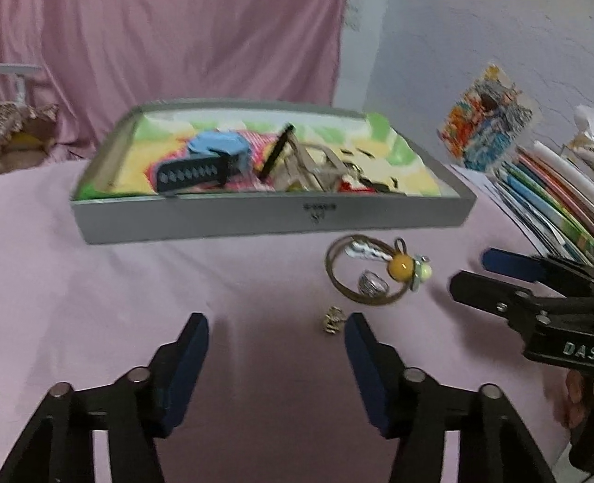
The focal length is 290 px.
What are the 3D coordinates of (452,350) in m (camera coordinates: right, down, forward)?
(0.099, 0.067, 0.151)

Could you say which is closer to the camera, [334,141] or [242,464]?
[242,464]

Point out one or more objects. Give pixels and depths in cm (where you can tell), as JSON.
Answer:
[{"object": "blue-strapped watch", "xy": [198, 168], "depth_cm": 16.0}, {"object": "pink-sheeted bed", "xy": [40, 296], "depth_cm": 11.6}, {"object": "yellow bead", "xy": [402, 268], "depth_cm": 18.1}, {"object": "small gold ring", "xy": [332, 321]}, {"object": "shallow grey cardboard tray", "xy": [272, 214], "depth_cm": 18.5}]

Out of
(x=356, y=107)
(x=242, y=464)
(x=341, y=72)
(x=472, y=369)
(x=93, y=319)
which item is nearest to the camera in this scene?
(x=242, y=464)

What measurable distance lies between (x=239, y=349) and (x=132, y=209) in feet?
0.338

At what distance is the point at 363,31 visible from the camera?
1040mm

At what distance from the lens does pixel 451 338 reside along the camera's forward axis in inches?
6.22

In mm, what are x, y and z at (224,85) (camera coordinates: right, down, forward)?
(-294, -660, 1044)

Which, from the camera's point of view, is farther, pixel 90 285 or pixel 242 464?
pixel 90 285

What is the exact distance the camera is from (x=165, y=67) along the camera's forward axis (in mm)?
900

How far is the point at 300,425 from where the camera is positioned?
0.351 ft

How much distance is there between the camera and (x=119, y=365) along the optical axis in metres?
0.106

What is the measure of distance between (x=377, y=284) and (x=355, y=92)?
1.339 meters

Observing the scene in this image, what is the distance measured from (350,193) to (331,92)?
120.3cm

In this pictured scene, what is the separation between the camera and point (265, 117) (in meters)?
0.377

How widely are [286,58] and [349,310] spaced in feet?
3.919

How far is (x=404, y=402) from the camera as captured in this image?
0.222 feet

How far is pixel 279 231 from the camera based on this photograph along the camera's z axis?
19.9 cm
